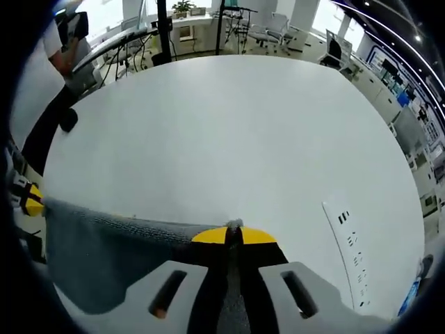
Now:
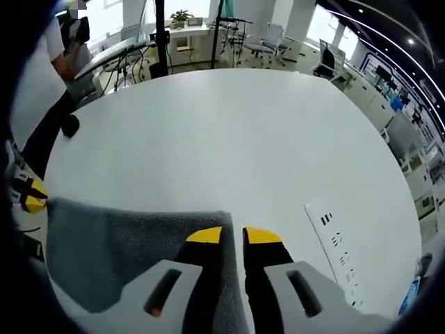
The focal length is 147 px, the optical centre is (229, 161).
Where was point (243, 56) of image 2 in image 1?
[247, 45]
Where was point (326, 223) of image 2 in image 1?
[343, 222]
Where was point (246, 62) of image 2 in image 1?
[251, 52]
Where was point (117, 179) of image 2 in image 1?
[116, 175]
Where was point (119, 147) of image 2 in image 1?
[119, 139]
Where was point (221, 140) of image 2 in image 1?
[232, 129]
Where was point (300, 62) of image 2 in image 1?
[305, 52]
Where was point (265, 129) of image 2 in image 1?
[279, 117]
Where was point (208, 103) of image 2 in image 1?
[217, 89]
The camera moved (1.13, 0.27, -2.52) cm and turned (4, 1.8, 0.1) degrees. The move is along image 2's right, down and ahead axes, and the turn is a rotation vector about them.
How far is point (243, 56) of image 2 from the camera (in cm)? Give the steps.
Match in image 1: (247, 45)
Lens distortion: too large to triangulate
Depth ≈ 247.9 cm
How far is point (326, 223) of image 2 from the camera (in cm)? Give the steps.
Match in image 1: (343, 222)
Lens distortion: too large to triangulate
Depth ≈ 17.7 cm
